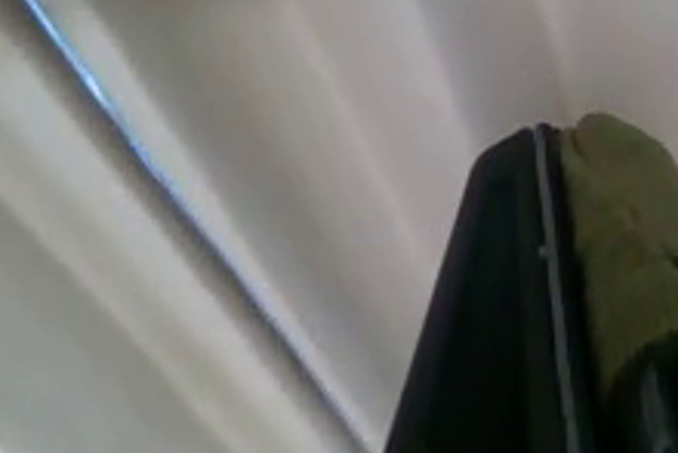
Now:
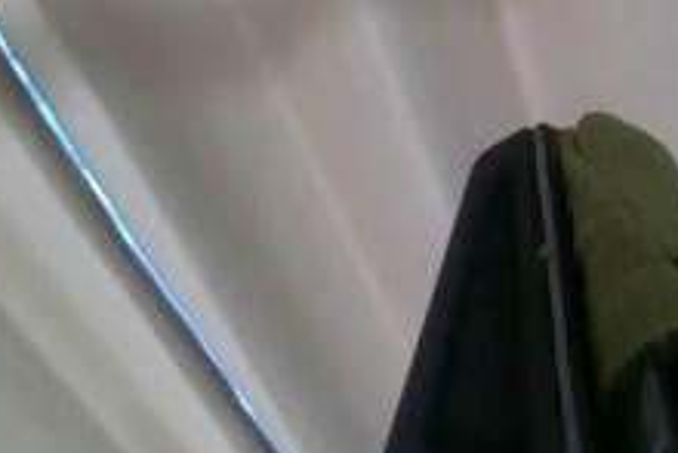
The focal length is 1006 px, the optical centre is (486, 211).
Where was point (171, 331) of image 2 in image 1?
[189, 244]
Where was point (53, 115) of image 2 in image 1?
[59, 34]
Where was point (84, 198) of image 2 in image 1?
[97, 118]
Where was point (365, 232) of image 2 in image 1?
[379, 144]
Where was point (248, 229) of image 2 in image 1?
[262, 144]
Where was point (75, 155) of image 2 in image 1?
[86, 76]
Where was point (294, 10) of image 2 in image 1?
out of view
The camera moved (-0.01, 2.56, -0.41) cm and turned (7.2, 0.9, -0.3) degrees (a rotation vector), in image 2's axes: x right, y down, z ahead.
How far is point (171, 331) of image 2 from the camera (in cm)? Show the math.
In image 1: (189, 244)
Lens distortion: small
Without the rotation = (189, 244) rotated by (-7.2, -0.9, 0.3) degrees = (168, 371)
Shift in y = 371 - 331 = 40 px
Pixels from centre = 371 - 211 = 160 px
Depth = (focal length * move down - pixels from centre * move ahead) / shift = (1006 * 2.56 - 160 * (-0.41)) / 40 = (2575.36 - (-65.6)) / 40 = 2640.96 / 40 = 66.0 cm
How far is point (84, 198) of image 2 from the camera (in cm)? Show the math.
In image 1: (97, 118)
Lens distortion: small
Without the rotation = (97, 118) rotated by (-7.2, -0.9, 0.3) degrees = (80, 242)
Shift in y = 242 - 198 = 44 px
Pixels from centre = 242 - 211 = 31 px
Depth = (focal length * move down - pixels from centre * move ahead) / shift = (1006 * 2.56 - 31 * (-0.41)) / 44 = (2575.36 - (-12.71)) / 44 = 2588.07 / 44 = 58.8 cm
